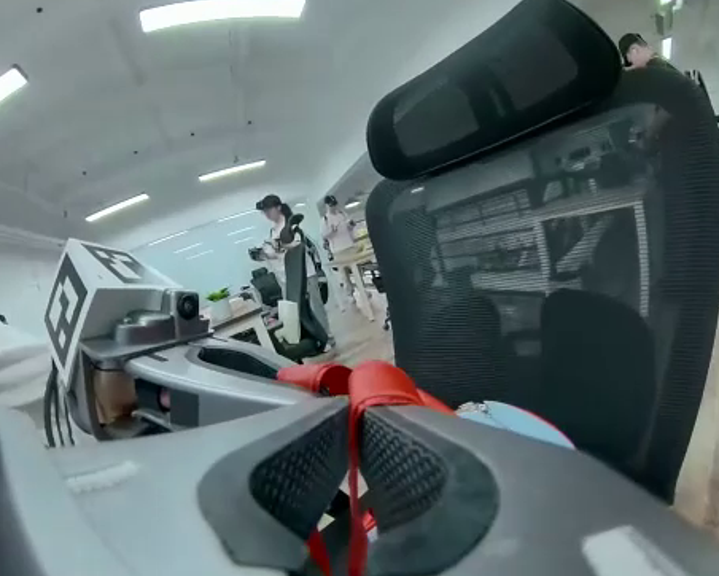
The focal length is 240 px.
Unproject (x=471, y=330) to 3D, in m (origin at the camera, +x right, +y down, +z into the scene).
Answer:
(0.162, 0.062, 0.328)

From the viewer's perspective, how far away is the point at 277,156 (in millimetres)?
4961

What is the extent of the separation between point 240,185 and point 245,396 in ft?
18.983

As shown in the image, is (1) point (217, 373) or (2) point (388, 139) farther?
(2) point (388, 139)

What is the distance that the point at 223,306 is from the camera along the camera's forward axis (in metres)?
1.092

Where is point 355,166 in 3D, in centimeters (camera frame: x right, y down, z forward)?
(-6.1, -203.4, 372.8)

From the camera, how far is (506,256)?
283 millimetres

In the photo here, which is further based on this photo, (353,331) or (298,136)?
(298,136)

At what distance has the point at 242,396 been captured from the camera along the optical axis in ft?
0.345

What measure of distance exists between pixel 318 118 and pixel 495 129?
4761mm

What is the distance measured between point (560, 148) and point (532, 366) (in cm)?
26.8

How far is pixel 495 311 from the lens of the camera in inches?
11.83

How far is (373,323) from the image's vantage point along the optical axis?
2.734m

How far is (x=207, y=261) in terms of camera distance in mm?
4506

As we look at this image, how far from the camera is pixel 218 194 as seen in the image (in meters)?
4.541

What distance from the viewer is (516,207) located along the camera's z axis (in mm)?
265

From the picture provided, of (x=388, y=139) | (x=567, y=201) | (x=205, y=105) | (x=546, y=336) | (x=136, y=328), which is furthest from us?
(x=205, y=105)

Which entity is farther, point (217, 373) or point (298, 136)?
point (298, 136)

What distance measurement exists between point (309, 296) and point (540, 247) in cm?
134.8

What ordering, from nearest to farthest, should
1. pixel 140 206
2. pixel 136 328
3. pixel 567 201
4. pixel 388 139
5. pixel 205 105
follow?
1. pixel 136 328
2. pixel 567 201
3. pixel 388 139
4. pixel 205 105
5. pixel 140 206

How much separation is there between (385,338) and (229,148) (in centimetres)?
474.0

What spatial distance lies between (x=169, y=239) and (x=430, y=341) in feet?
18.591

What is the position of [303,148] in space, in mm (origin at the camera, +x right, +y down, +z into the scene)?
(-1360, -3366, 5196)
